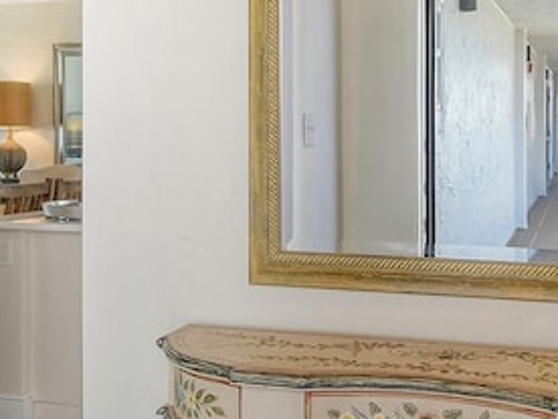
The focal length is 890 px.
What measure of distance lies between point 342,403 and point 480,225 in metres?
0.49

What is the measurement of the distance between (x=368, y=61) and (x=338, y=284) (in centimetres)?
48

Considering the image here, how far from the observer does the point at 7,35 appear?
7.47 meters

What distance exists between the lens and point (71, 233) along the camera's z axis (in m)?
3.56

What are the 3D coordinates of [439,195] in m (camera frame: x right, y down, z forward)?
(0.34, -0.03, 1.86)

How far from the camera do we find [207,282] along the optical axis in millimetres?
1985

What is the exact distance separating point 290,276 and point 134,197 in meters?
0.41

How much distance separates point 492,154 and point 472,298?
1.01 ft

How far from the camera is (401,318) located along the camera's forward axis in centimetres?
185

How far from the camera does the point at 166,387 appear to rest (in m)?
2.01

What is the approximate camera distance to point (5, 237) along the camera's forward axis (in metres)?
3.67

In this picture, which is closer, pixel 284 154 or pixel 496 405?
pixel 496 405

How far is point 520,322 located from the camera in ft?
5.81

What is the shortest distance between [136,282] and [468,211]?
759 millimetres

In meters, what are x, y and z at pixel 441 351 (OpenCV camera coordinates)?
(0.31, 0.27, 1.72)

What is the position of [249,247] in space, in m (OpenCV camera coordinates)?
(-0.06, 0.08, 1.94)

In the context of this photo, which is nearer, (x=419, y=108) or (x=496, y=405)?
(x=496, y=405)

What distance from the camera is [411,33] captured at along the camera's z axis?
189 centimetres

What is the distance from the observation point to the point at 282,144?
191cm

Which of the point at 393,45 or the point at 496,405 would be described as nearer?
the point at 496,405

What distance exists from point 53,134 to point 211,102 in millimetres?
5679
